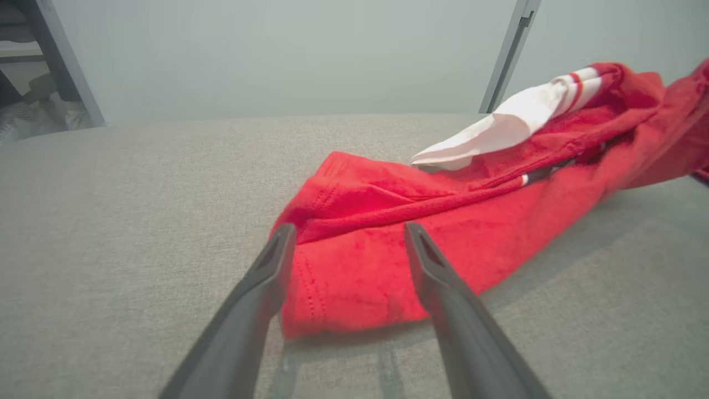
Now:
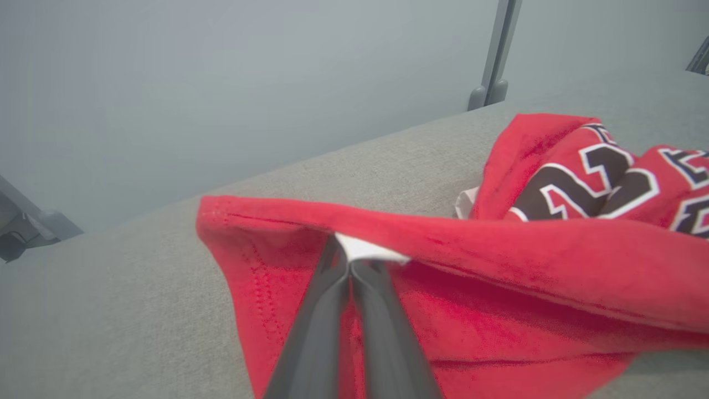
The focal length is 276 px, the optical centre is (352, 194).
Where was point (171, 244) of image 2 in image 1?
[236, 123]
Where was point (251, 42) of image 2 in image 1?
[308, 31]
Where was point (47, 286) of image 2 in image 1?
[146, 127]
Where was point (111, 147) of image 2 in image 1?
[181, 81]
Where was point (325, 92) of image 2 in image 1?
[352, 83]
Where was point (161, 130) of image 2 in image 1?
[222, 78]
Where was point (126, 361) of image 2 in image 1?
[206, 157]
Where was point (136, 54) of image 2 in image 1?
[225, 16]
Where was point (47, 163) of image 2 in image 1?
[129, 79]
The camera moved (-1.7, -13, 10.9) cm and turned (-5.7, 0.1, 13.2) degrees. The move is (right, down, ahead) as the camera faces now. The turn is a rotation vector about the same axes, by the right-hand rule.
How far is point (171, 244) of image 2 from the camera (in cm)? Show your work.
Match in image 1: (236, 123)
Lens distortion: small
Without the rotation = (236, 123) rotated by (5.7, -0.1, -13.2) degrees = (216, 123)
Shift in y = 123 - 244 = -121 px
Pixels from centre = 123 - 194 = -71 px
Depth = (focal length * move down - pixels from centre * move ahead) / shift = (276 * (-13) - (-71) * 10.9) / (-121) = (-3588 - (-773.9)) / (-121) = -2814.1 / (-121) = 23.3 cm
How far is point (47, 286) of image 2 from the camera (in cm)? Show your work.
Match in image 1: (146, 127)
Lens distortion: too large to triangulate
Depth by eye ≈ 21.2 cm
